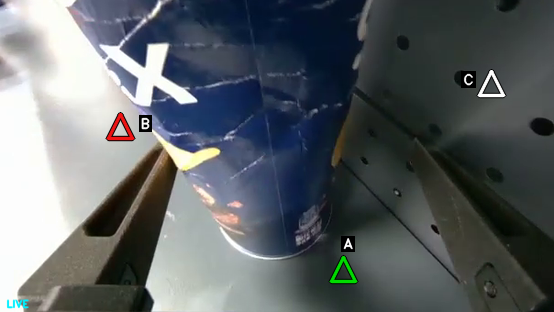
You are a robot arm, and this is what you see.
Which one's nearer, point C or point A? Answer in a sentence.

Comparing how far point C and point A are from the camera, the nearer is point C.

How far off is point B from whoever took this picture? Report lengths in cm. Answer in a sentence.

Measured from the camera, point B is 25.1 cm away.

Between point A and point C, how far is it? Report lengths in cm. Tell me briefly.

Straight-line distance, point C to point A: 12.0 cm.

